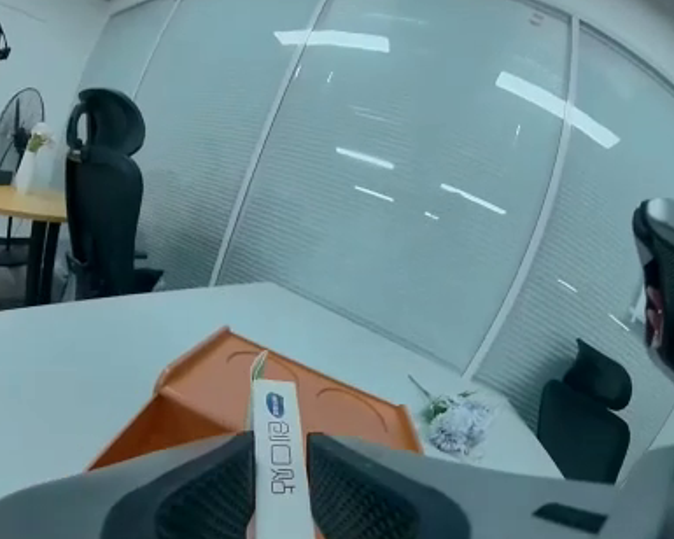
**Question:** Measure how far the spot at pixel (x=449, y=378) and the spot at pixel (x=463, y=205) are from each other. In metres, please. No need to be exact. Tell me briefly.
**Answer:** Around 0.62 m, point to point.

**Question:** What's the distance from my viewpoint to the spot at pixel (x=76, y=345) (metres)? No need to be exact. Answer in a sentence.
**Answer:** I'd say 0.23 m.

**Question:** Can you tell if the spot at pixel (x=421, y=242) is closer to the camera than the spot at pixel (x=449, y=378)? Return a boolean.
**Answer:** False

**Question:** the depth at the spot at pixel (x=51, y=156) (metres)? No need to be exact. Tell me briefly.
**Answer:** Around 1.48 m.

**Question:** At what distance from the camera does the spot at pixel (x=286, y=221) appear (metres)? No need to be exact. Tell me briefly.
**Answer:** Approximately 1.10 m.

